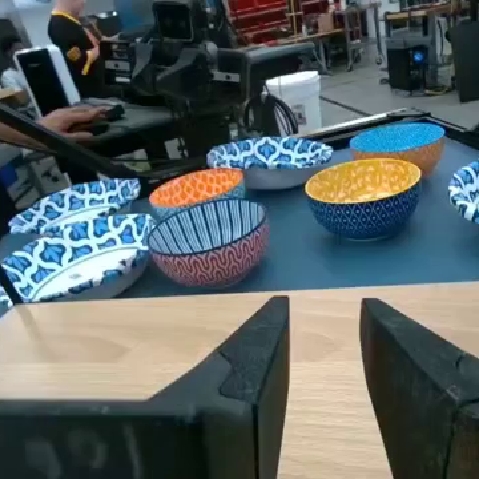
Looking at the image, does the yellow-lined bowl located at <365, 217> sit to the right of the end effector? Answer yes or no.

Yes

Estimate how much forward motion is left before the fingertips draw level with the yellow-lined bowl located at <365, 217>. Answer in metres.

Roughly 0.297 m

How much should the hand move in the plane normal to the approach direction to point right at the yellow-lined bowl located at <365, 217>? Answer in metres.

Right 0.064 m and down 0.067 m

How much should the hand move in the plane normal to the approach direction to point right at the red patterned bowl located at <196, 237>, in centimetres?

Left 10.6 cm and down 10.0 cm

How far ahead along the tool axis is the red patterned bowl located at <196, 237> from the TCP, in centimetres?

Roughly 33.2 cm

